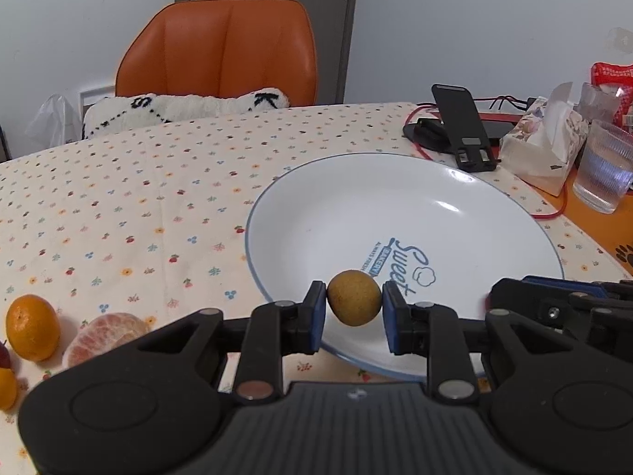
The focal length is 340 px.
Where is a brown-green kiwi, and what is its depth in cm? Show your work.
Location: (355, 298)
Endpoints: (339, 273), (369, 321)
Size in the image = sqrt((369 - 339)**2 + (321 - 273)**2) = 57 px
Real size ~ 2.5 cm
Depth = focal length * real size / size in the image = 340 * 2.5 / 57 = 14.9 cm
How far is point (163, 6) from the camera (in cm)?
114.5
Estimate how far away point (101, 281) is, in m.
0.182
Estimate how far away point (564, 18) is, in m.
0.675
